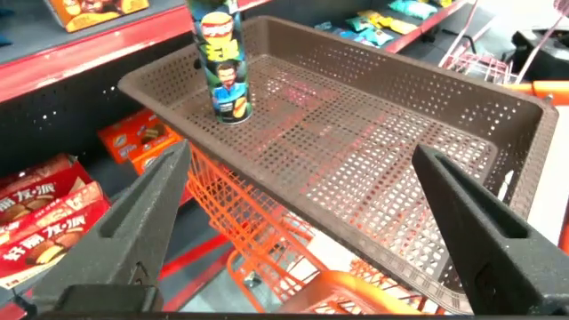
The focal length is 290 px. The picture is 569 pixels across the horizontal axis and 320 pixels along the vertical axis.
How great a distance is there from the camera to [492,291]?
0.077 metres

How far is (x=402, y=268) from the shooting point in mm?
252

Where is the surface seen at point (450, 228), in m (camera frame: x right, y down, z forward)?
(0.056, 0.024, 0.097)

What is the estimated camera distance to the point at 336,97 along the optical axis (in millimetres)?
549

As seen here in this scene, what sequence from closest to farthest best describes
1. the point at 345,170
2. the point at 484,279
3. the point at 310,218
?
the point at 484,279, the point at 310,218, the point at 345,170

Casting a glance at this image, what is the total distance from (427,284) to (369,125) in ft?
0.997

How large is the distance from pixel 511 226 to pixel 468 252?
0.014 m

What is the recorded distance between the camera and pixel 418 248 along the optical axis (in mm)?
347

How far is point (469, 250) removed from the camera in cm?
8.6

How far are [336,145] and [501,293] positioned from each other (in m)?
0.400

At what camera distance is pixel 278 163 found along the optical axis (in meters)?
0.445

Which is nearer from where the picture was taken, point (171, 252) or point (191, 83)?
point (191, 83)

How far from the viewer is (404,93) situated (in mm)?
512

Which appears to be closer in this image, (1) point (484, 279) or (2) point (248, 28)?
(1) point (484, 279)

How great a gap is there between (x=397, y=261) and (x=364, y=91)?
0.378 meters

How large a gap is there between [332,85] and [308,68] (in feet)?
0.245

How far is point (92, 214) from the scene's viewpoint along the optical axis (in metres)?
0.628

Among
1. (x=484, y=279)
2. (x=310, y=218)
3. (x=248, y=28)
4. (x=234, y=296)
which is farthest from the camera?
(x=234, y=296)

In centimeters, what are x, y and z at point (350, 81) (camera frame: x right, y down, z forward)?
(13.1, -15.2, 56.6)

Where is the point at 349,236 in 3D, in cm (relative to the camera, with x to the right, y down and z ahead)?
(6.3, 7.3, 27.4)

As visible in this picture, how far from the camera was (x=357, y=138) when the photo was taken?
1.569ft

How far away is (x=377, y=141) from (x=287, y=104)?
0.573 ft

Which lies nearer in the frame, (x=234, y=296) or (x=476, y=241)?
(x=476, y=241)
